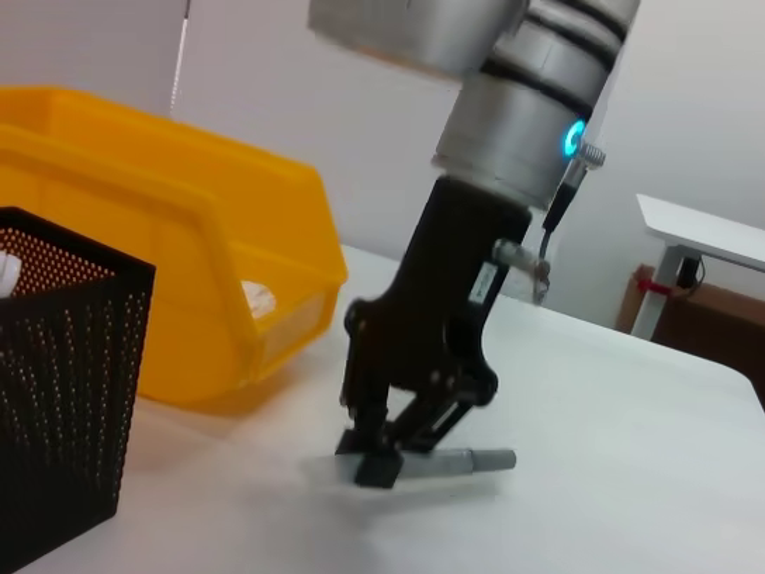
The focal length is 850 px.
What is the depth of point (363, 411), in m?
0.37
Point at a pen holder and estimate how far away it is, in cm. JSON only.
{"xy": [73, 320], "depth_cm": 28.4}
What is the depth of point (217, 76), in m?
0.82
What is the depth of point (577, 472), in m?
0.50
